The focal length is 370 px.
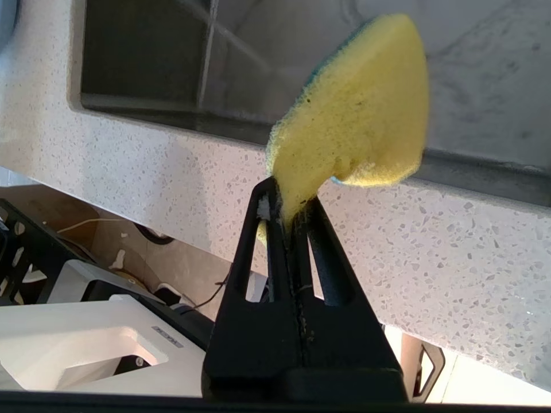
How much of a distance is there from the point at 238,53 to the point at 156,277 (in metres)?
1.328

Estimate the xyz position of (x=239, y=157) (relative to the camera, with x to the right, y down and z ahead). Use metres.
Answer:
(-0.030, -0.040, 0.301)

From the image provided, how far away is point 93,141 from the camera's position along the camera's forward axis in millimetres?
386

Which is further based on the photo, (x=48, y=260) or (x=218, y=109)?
(x=218, y=109)

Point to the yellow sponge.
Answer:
[356, 115]

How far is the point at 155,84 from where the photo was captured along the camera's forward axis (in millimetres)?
504

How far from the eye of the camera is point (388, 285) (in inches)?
10.10

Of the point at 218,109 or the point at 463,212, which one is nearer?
the point at 463,212

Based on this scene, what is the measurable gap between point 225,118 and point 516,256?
0.429 meters

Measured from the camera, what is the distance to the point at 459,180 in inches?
10.70

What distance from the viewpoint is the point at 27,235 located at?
496 millimetres

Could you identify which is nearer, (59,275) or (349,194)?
(349,194)

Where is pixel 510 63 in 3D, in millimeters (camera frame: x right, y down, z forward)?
(237, -145, 388)

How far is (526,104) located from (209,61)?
16.25 inches

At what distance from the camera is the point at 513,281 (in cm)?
22.3

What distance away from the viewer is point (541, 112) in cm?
38.0

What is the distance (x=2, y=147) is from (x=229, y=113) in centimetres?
32.2

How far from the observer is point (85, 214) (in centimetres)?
163.9
